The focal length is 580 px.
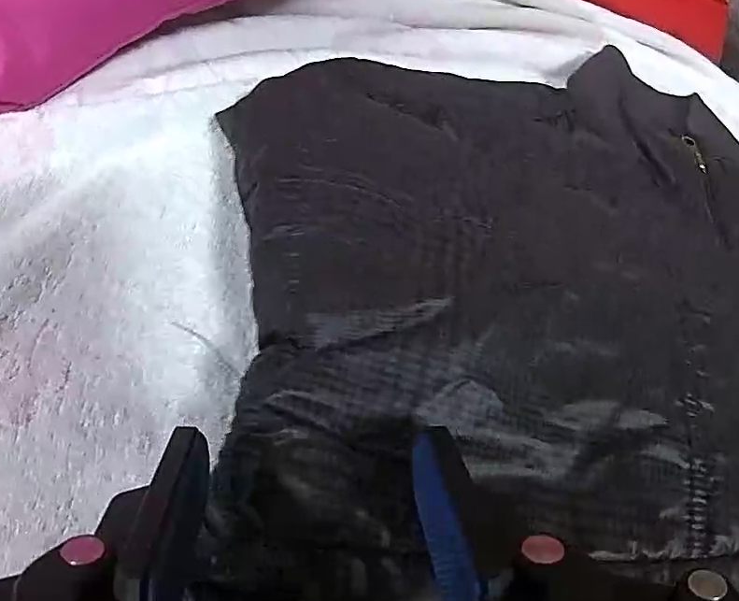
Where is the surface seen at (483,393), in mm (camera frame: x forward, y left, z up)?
(149, -31, -24)

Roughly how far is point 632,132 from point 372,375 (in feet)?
0.807

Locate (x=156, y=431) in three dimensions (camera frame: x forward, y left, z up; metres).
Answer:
(0.162, 0.064, -0.040)

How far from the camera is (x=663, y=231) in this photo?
0.251 meters

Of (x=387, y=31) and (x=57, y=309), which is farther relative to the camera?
(x=387, y=31)

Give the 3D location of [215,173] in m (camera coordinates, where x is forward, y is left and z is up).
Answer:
(0.222, 0.062, 0.052)

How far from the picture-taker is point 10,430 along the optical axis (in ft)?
0.481

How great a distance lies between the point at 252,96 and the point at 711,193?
0.867 feet

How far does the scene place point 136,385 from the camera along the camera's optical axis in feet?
0.553

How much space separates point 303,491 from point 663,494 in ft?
0.331

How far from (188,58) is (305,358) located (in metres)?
0.187

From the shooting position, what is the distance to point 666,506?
139 millimetres

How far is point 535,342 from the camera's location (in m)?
0.165

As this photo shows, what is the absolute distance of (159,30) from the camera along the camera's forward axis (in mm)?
258

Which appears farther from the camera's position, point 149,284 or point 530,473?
point 149,284

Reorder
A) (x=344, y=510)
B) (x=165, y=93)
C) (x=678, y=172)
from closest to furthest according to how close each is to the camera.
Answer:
(x=344, y=510)
(x=165, y=93)
(x=678, y=172)

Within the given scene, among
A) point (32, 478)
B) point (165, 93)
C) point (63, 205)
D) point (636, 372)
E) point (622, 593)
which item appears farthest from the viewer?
point (165, 93)

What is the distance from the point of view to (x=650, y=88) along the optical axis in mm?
347

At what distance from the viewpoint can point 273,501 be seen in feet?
0.396

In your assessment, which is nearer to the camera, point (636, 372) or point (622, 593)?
point (622, 593)

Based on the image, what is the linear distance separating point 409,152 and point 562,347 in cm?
9.8

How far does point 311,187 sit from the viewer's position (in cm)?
19.2

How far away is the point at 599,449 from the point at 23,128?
246mm
